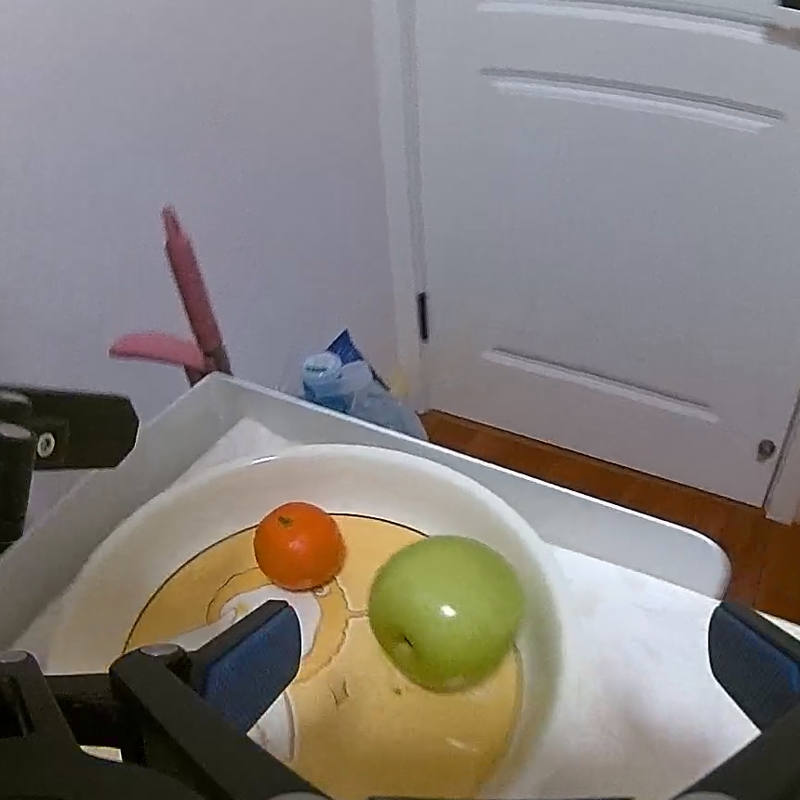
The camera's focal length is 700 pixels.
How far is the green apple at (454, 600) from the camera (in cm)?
24.6
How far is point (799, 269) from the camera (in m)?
1.007
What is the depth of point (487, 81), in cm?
103.4
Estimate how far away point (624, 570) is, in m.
0.289
